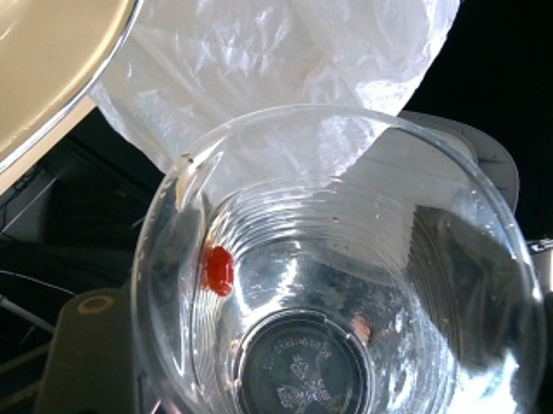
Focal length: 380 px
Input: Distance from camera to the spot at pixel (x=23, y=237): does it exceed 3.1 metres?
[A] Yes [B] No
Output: B
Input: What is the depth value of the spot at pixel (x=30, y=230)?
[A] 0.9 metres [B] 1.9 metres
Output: B
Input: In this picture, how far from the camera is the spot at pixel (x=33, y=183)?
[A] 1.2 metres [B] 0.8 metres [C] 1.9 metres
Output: C
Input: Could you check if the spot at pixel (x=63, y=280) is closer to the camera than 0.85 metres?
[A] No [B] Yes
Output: A
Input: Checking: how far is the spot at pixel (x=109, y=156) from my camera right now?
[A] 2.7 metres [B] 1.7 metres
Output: B
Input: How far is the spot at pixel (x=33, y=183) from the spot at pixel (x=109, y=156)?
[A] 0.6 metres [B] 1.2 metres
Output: A
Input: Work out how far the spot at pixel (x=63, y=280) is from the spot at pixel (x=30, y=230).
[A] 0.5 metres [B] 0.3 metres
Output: A
